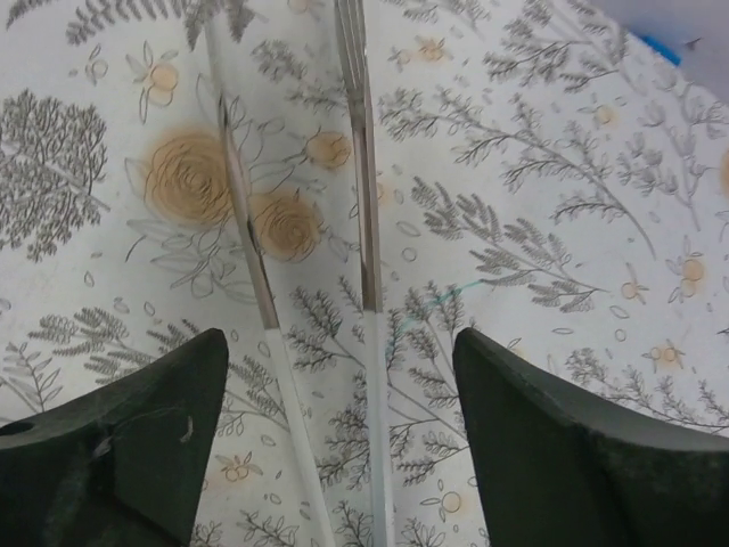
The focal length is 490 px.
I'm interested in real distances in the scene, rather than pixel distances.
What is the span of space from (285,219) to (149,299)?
0.206 ft

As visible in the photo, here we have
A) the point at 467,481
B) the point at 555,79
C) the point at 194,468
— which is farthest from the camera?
the point at 555,79

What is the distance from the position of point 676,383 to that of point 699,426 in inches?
1.04

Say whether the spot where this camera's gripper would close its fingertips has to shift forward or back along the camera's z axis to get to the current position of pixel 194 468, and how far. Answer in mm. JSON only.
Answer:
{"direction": "back", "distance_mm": 34}

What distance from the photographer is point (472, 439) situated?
130mm

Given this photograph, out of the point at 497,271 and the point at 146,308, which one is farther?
the point at 497,271

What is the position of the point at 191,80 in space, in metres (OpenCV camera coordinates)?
(-0.071, -0.079, 0.199)

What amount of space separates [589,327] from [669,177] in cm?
9.4

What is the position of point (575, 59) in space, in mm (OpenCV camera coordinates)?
(106, -108, 253)

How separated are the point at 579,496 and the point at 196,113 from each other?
18.8cm

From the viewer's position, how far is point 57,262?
18.0cm

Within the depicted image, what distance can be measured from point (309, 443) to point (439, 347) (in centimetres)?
7.0

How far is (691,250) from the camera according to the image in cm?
26.5

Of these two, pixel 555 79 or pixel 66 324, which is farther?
pixel 555 79

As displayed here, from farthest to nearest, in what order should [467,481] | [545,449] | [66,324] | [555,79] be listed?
[555,79] → [467,481] → [66,324] → [545,449]

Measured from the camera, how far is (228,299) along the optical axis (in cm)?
19.7

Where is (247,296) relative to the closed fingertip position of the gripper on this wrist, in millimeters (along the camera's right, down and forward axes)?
(-40, -10, 50)

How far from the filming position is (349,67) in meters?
0.218

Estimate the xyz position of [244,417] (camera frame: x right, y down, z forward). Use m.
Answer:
(-0.049, 0.058, 0.195)

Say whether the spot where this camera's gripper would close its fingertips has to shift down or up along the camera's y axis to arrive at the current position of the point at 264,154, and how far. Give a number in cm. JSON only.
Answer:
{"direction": "up", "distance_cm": 7.0}

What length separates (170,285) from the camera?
7.51 inches

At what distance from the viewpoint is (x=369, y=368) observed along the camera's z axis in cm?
20.9

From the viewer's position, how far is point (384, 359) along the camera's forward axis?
0.212 metres

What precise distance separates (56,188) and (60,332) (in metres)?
0.055

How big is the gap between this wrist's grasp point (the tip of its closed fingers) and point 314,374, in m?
0.061

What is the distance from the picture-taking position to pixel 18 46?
0.595ft

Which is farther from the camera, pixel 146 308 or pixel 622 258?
pixel 622 258
